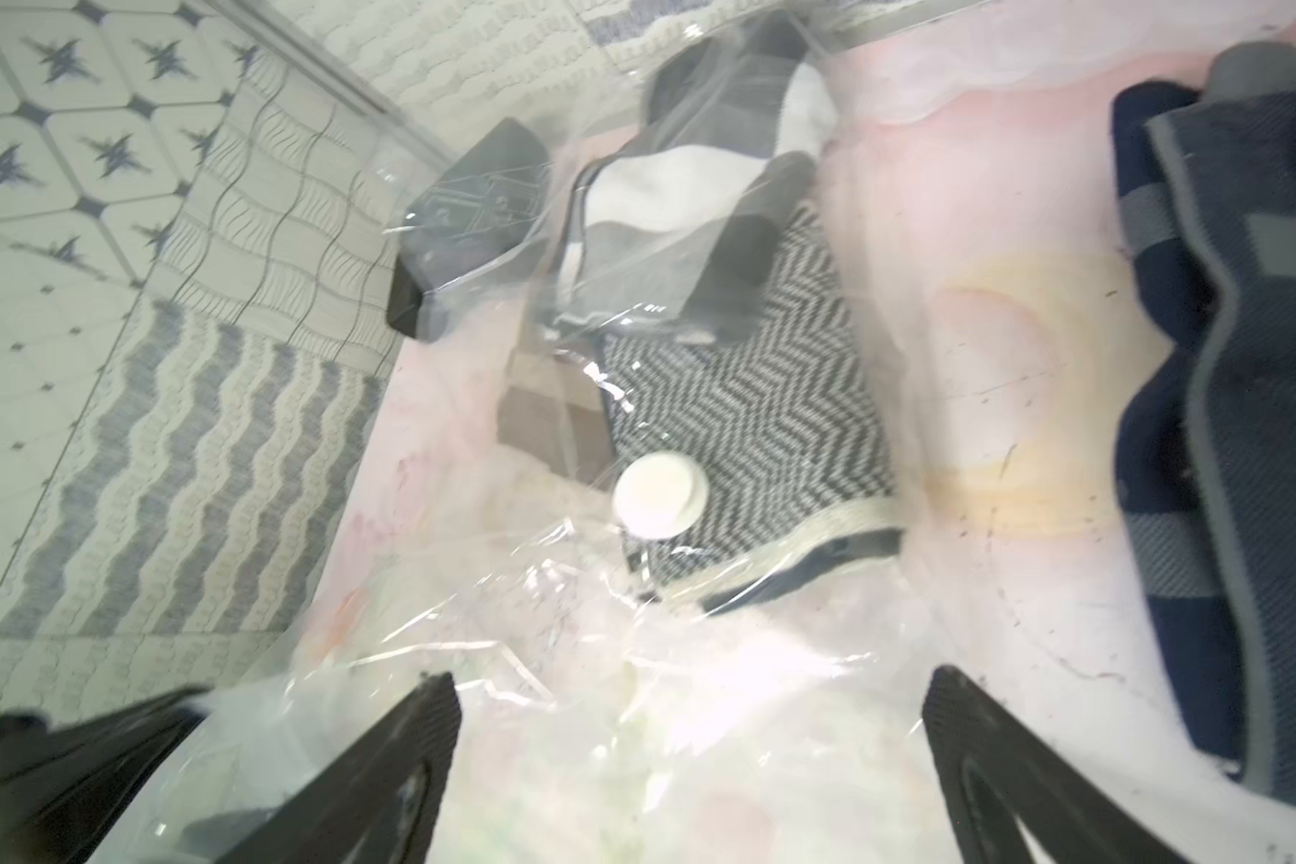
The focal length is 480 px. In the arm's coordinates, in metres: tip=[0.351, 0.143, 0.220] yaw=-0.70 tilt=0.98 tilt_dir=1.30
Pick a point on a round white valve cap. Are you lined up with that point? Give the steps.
Round white valve cap: pixel (664, 487)
Spot straight below the gripper: (891, 663)
Gap right in the picture ≈ -0.097 m
Gap up in the picture ≈ 0.086 m
Picture right, in the arm's axes = (cos(yaw), sin(yaw)) = (cos(-0.70), sin(-0.70)) = (0.765, -0.644)
Picture up, in the arm's axes = (-sin(yaw), cos(yaw)) = (0.644, 0.765)
Move = gap right × picture right + gap up × picture up = -0.097 × (0.765, -0.644) + 0.086 × (0.644, 0.765) = (-0.019, 0.128) m
New position = tip + move = (0.351, 0.143) + (-0.019, 0.128) = (0.332, 0.271) m
Length of the move = √((-0.019)² + 0.128²) = 0.129 m
Lined up (within 0.02 m)? 0.129 ≥ 0.02, so no
